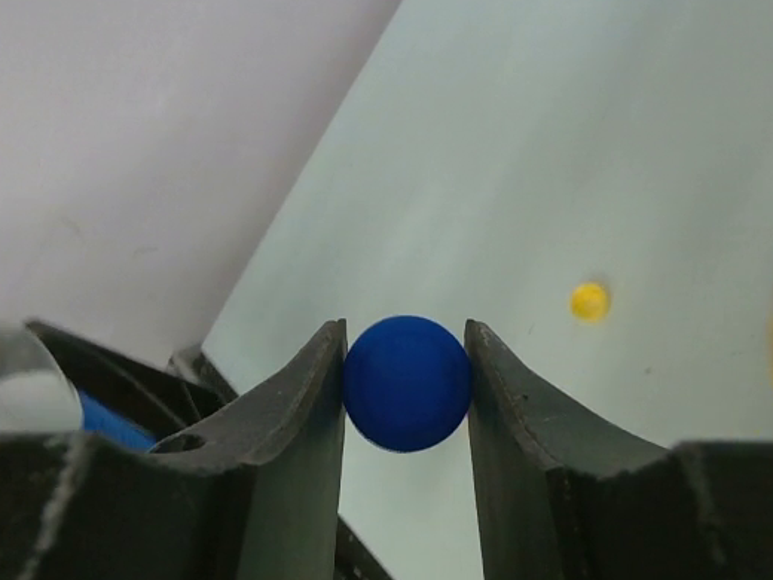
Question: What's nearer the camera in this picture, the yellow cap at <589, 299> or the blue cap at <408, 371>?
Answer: The blue cap.

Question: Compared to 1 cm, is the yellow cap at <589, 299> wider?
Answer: Yes.

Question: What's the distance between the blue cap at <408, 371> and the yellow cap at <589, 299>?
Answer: 35.9 cm.

